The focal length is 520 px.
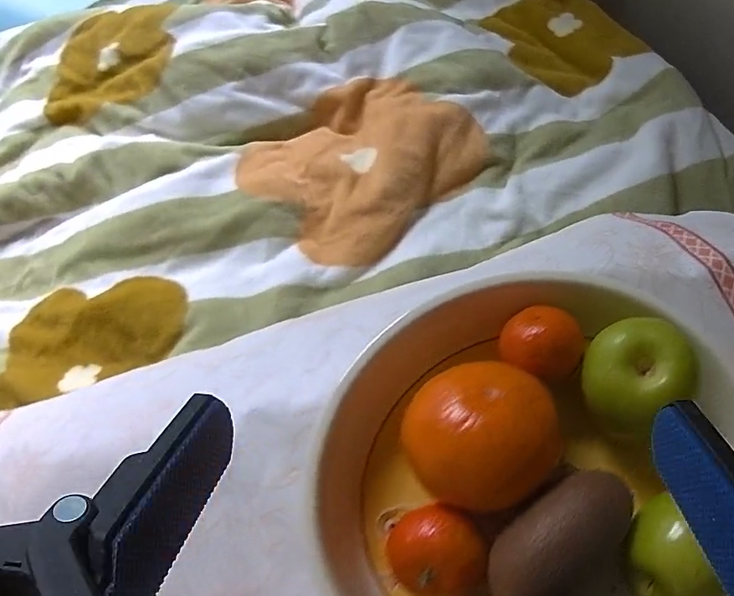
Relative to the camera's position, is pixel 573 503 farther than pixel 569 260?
No

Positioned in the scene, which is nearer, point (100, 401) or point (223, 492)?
point (223, 492)

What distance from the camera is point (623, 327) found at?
0.613ft

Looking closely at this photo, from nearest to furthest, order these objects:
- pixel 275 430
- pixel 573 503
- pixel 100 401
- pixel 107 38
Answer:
pixel 573 503
pixel 275 430
pixel 100 401
pixel 107 38

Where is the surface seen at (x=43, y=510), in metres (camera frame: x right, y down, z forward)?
(-0.180, 0.117, 0.223)

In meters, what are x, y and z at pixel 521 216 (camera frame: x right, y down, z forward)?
(0.155, -0.082, 0.499)

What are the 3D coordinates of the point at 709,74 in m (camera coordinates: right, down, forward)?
(0.595, -0.393, 0.699)

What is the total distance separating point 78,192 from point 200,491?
2.022 feet

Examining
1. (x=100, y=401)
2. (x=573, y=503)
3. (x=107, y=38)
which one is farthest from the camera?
(x=107, y=38)

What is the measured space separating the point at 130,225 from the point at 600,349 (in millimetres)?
506

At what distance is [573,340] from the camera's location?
0.204 metres

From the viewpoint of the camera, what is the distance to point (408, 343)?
0.723 feet

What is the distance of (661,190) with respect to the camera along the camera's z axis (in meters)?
0.458

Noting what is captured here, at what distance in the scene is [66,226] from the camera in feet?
1.858

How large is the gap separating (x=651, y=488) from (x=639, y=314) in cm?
8.1

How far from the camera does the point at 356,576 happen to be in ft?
0.601

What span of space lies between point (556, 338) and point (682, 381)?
0.184ft

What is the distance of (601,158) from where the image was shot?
0.501 metres

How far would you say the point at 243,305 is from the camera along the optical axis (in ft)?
1.557

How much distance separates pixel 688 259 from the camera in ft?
0.824

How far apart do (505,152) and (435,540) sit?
18.36 inches

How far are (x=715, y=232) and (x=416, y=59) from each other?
1.479ft

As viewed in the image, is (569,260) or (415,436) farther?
(569,260)
